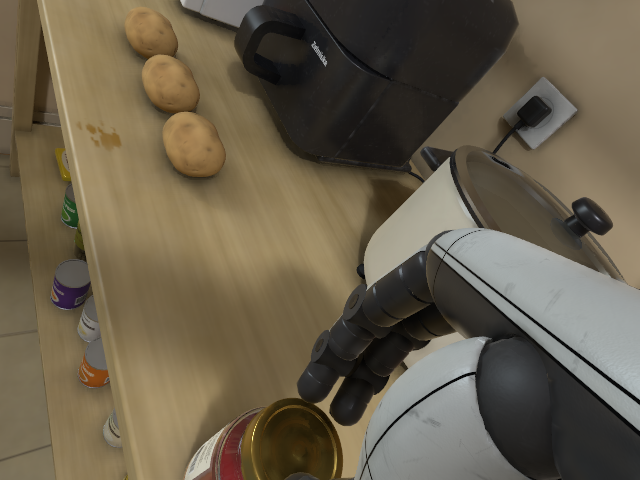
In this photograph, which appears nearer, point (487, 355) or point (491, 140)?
point (487, 355)

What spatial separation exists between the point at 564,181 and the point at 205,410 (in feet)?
2.047

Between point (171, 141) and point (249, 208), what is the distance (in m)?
0.114

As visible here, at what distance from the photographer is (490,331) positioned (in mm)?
109

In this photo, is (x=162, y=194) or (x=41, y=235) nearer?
(x=162, y=194)

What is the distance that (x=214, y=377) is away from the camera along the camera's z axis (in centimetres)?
33.8

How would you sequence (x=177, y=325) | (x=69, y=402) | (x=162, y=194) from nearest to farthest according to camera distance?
(x=177, y=325), (x=162, y=194), (x=69, y=402)

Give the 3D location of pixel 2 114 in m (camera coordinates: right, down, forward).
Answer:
(-0.977, -0.386, 1.239)

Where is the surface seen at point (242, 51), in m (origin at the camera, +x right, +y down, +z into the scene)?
(-0.104, -0.253, 0.540)

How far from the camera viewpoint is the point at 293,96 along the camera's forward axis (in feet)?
1.884

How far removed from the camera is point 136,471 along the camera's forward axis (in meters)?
0.273

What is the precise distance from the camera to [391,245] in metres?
0.467

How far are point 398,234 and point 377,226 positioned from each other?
0.500ft

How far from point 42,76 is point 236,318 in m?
1.249

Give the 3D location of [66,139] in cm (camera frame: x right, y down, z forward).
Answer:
(-26.6, -10.5, 42.2)

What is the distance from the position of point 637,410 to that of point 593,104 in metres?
0.692

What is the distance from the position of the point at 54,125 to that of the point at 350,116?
1.224 metres

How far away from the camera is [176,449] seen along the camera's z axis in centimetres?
29.1

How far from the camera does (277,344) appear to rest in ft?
1.282

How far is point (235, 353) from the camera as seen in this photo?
1.186ft

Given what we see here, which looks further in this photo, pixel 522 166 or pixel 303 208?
pixel 522 166

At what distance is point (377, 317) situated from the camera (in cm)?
20.3

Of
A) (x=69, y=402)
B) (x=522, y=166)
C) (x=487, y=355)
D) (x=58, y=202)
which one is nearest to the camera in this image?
(x=487, y=355)
